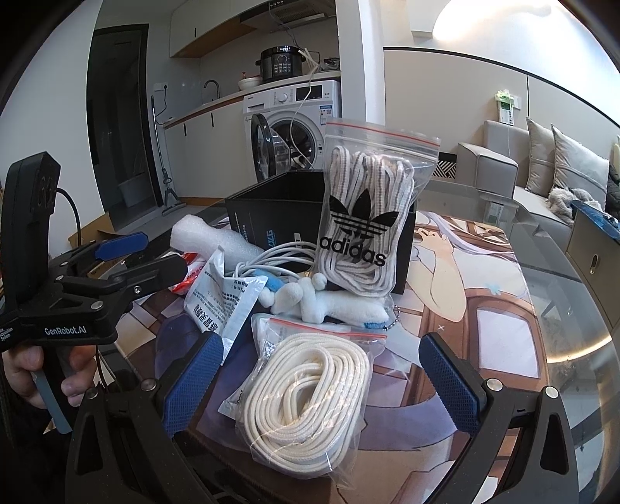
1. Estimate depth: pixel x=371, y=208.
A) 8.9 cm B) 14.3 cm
B
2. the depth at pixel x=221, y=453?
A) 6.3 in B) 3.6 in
B
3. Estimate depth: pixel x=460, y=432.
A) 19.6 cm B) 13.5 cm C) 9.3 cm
C
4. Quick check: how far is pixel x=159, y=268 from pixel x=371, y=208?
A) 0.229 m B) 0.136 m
B
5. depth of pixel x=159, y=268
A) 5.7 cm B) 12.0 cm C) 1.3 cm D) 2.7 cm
B
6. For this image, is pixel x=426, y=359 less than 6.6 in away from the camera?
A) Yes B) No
A
